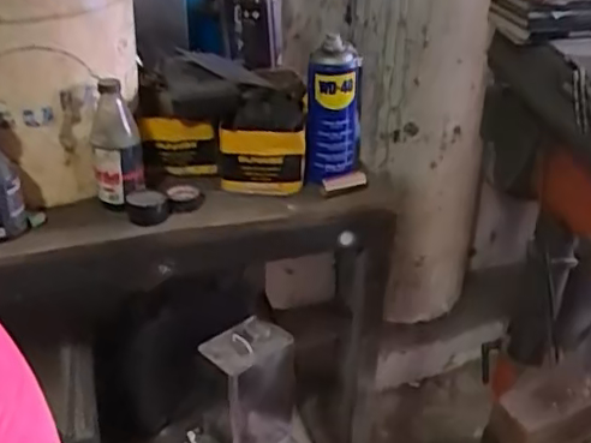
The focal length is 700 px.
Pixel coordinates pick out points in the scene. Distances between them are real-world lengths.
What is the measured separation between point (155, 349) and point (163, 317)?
67 millimetres

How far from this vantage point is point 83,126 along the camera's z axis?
879 mm

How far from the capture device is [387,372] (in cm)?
213.1

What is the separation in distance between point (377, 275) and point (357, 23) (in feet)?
3.485

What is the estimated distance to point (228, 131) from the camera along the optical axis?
0.954 meters

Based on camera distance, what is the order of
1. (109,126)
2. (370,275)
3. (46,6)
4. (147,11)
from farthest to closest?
(147,11), (370,275), (109,126), (46,6)

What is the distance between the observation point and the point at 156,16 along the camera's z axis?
1181 millimetres

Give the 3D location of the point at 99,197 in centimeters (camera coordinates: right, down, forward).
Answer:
(-25.7, -3.1, 91.2)

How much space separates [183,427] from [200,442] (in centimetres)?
4.6

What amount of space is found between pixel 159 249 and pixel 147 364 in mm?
498

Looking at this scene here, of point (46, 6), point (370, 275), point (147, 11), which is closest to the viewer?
point (46, 6)

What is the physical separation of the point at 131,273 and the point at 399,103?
41.61 inches

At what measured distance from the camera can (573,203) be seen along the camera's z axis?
4.013 feet

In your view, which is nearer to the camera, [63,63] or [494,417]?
[63,63]

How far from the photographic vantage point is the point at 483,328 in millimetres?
2300

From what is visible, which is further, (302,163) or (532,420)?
(532,420)

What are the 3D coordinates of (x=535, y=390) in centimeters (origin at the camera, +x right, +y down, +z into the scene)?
(43.1, 30.5, 128.2)

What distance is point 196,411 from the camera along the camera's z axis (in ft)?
4.462

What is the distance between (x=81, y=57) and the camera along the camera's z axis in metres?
0.846

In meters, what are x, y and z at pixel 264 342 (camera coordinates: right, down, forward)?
(-0.058, 0.230, 1.331)

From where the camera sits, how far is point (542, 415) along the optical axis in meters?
1.246

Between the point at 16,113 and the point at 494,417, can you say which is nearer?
the point at 16,113

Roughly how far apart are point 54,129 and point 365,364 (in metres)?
0.643
